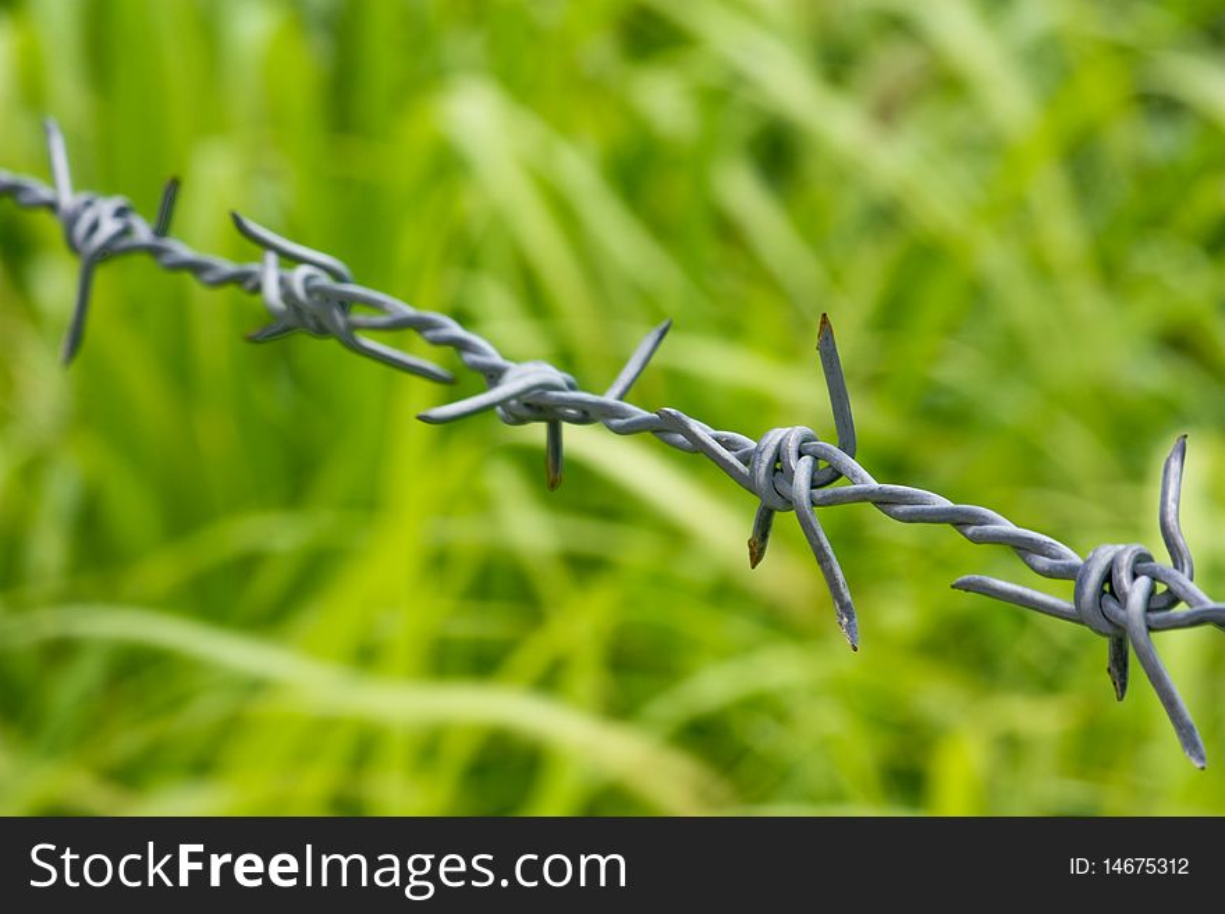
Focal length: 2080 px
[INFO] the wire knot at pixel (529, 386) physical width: 0.013 metres
